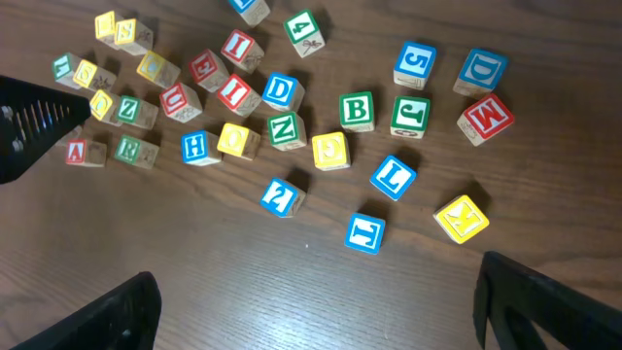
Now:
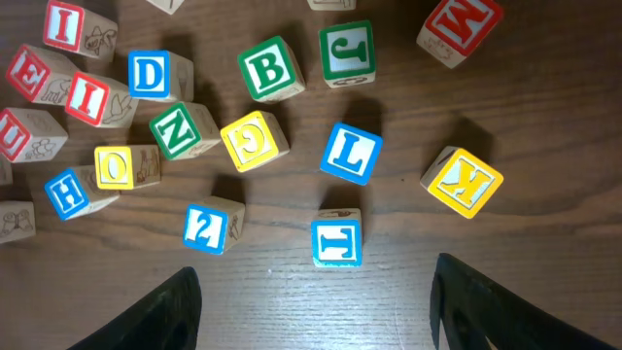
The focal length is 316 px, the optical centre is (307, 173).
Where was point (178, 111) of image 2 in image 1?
[289, 117]
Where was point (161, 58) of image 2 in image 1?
[291, 82]
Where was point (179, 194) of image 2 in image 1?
[262, 172]
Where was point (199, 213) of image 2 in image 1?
[279, 185]
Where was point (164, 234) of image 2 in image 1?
[241, 197]
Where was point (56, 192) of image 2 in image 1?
[188, 143]
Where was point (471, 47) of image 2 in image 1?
[489, 134]
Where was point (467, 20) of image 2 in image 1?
[491, 118]
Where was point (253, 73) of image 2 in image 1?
[346, 108]
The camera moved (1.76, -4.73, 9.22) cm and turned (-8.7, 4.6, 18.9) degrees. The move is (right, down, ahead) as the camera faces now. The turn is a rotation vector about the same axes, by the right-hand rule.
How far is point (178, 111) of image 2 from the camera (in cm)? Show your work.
Same point in image 1: (289, 117)
Lens distortion: small
With the camera's turn undone = (289, 117) rotated by (8.7, -4.6, -18.9) degrees = (236, 79)
Disparity in x = 236 - 178 = 58 px
Pixels from centre = 236 - 307 = -71 px
Depth = (focal length * move right - pixels from centre * move ahead) / disparity = (316 * 1.76 - (-71) * 9.22) / 58 = (556.16 - (-654.62)) / 58 = 1210.78 / 58 = 20.9 cm
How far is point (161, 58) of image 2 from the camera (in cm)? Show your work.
Same point in image 1: (291, 82)
Lens distortion: small
With the camera's turn undone = (291, 82) rotated by (8.7, -4.6, -18.9) degrees = (225, 42)
Disparity in x = 225 - 161 = 64 px
Pixels from centre = 225 - 307 = -82 px
Depth = (focal length * move right - pixels from centre * move ahead) / disparity = (316 * 1.76 - (-82) * 9.22) / 64 = (556.16 - (-756.04)) / 64 = 1312.2 / 64 = 20.5 cm
